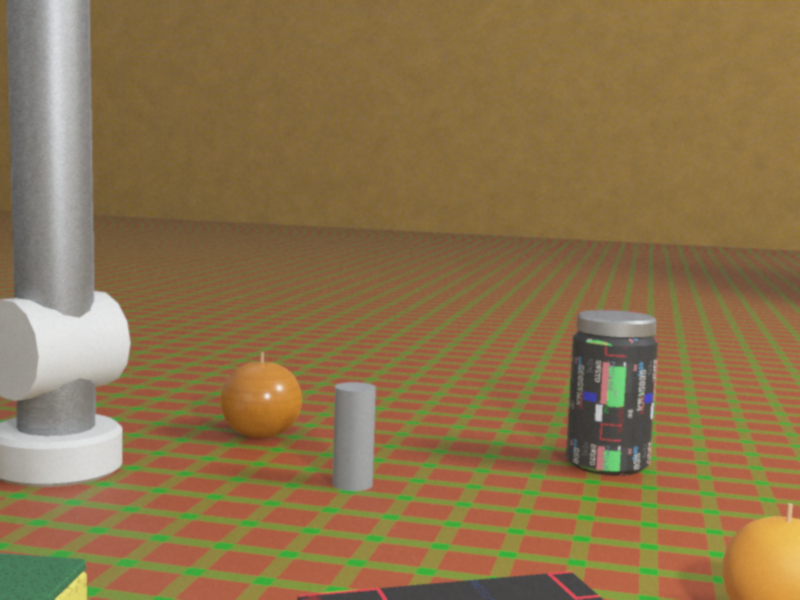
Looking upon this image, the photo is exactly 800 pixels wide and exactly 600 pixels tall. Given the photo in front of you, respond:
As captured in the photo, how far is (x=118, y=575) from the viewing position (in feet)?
2.084

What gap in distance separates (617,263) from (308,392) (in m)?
1.826

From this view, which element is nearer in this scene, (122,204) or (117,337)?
(117,337)

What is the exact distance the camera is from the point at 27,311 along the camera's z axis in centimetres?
78.1

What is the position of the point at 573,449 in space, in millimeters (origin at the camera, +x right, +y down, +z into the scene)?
(148, 127, 888)

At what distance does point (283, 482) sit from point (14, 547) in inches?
8.65

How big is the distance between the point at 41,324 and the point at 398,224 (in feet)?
10.151

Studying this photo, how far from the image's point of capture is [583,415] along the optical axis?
87.6cm

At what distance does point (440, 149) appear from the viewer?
3779 mm

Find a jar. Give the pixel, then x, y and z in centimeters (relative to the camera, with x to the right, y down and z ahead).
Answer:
(612, 392), at (17.5, 7.6, 86.1)

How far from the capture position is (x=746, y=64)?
3503 millimetres

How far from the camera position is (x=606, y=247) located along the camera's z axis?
3.379m

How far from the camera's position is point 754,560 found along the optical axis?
1.877 ft

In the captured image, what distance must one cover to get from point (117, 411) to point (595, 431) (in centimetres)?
47.2

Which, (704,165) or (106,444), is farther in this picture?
(704,165)

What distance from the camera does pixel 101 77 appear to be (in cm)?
405.4

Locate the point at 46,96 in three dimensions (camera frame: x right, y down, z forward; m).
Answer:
(-0.263, -0.152, 0.777)

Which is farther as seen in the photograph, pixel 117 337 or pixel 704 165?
pixel 704 165
